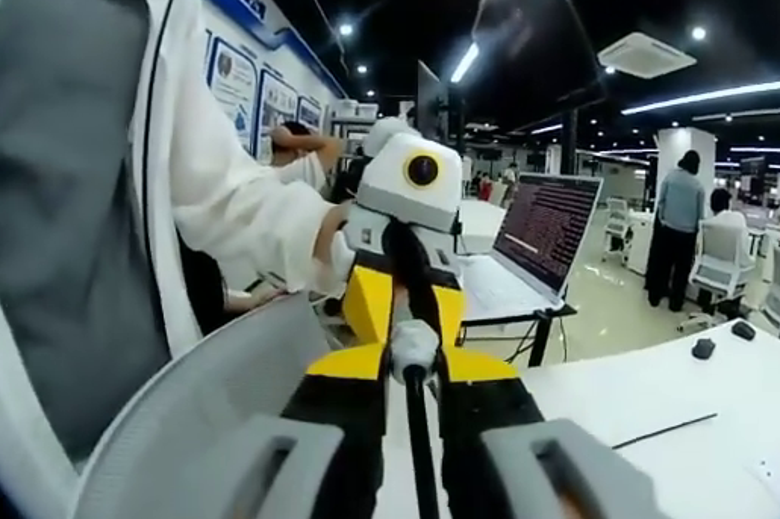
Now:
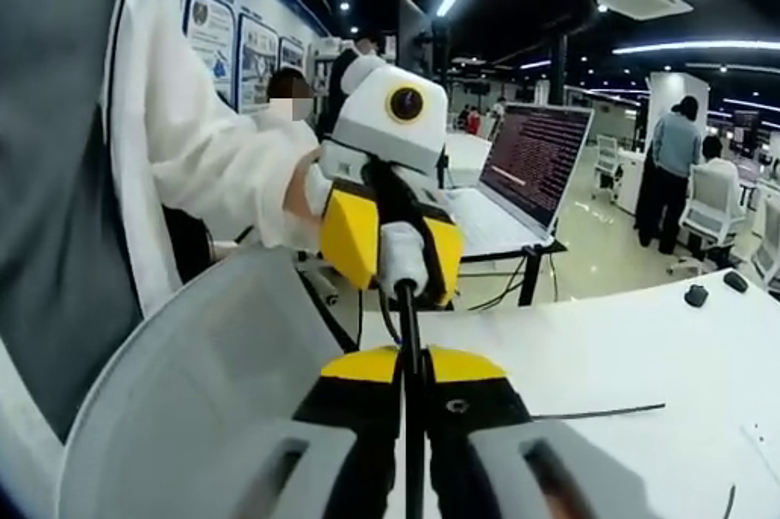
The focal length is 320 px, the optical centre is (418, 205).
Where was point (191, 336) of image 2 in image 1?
[218, 379]
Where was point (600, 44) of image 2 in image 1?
[609, 106]
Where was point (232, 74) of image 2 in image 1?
[252, 129]
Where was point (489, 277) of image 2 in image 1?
[500, 341]
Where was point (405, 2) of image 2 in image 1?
[423, 70]
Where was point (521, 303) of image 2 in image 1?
[531, 364]
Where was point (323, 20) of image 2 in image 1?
[341, 82]
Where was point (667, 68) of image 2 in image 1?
[674, 124]
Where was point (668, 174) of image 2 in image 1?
[675, 232]
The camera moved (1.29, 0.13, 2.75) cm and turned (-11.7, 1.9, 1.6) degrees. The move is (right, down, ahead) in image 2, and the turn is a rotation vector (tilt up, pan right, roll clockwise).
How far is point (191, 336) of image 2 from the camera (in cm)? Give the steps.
Match in image 1: (218, 379)
Lens distortion: too large to triangulate
Depth by eye ≈ 20.3 cm
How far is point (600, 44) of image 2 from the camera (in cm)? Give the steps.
Match in image 1: (609, 106)
Lens distortion: too large to triangulate
Depth by eye ≈ 425.7 cm
